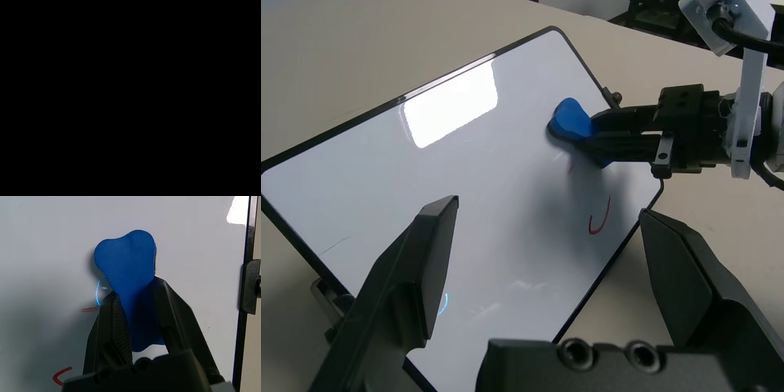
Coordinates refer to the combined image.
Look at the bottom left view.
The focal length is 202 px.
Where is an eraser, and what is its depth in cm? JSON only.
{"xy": [128, 268], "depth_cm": 12.8}
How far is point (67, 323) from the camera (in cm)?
16.6
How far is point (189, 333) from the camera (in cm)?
8.3
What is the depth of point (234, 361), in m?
0.186
